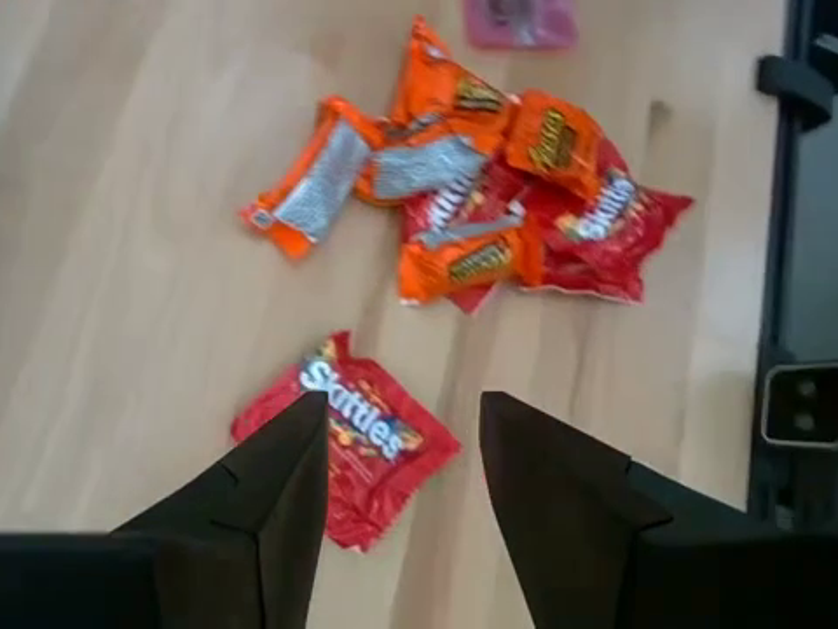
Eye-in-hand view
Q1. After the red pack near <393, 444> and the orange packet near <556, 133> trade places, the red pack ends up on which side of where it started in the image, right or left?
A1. right

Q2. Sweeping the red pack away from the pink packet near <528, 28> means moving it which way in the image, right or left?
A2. left

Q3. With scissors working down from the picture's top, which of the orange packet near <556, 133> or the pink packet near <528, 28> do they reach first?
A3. the pink packet

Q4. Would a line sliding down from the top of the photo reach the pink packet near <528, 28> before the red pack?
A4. yes

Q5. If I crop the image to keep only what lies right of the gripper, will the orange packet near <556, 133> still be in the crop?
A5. yes

